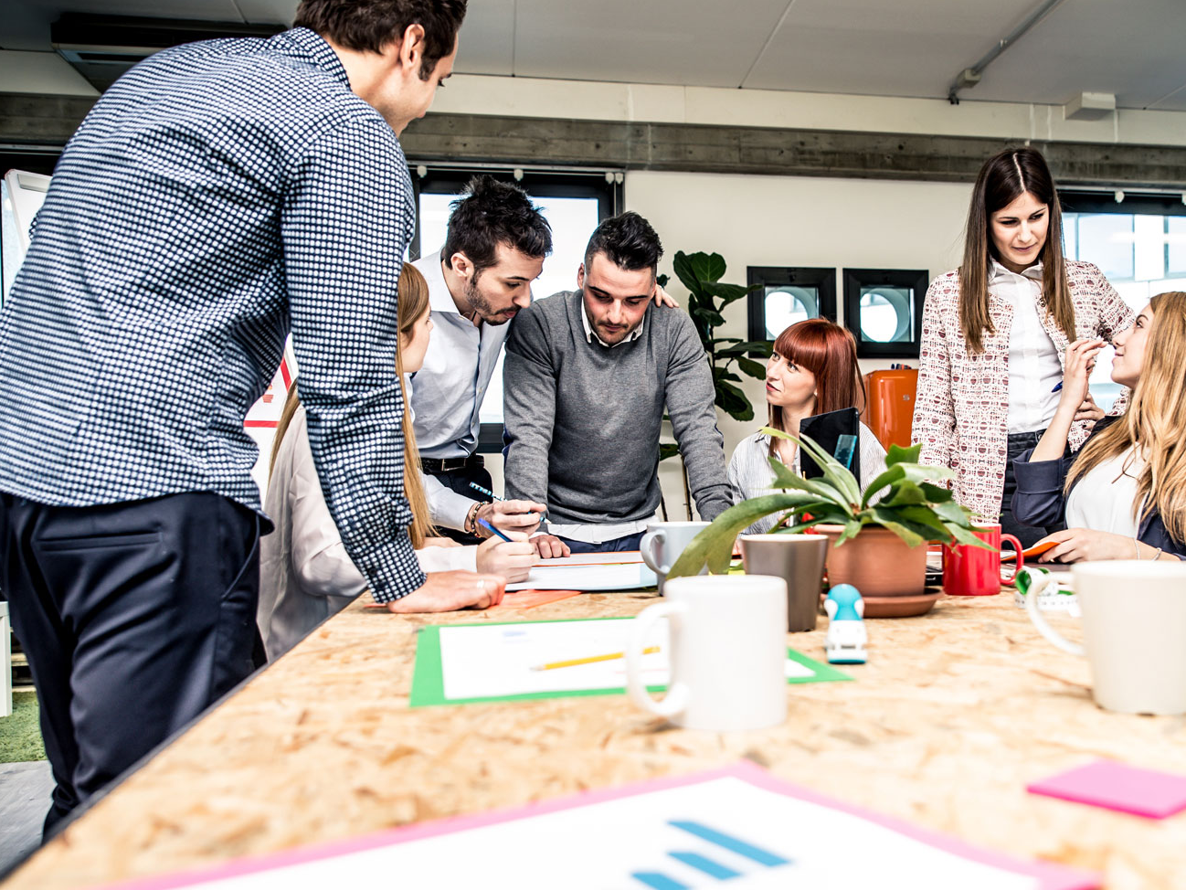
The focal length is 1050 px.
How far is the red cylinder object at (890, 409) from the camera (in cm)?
500.4
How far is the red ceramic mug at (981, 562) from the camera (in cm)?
129.5
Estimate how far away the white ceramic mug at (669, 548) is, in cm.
132.8
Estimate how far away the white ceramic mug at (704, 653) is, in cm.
66.6
